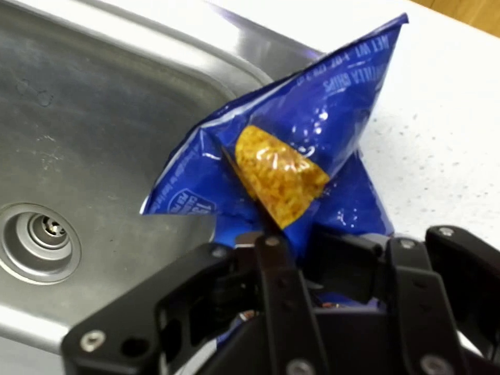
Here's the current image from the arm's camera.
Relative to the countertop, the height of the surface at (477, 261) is 14.7 cm.
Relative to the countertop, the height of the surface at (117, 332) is 17.9 cm.
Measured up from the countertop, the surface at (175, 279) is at 15.8 cm.
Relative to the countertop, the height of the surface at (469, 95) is 0.0 cm.
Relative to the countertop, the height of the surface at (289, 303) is 17.4 cm.
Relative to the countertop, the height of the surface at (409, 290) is 16.8 cm.
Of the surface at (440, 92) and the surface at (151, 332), the surface at (151, 332) is higher.
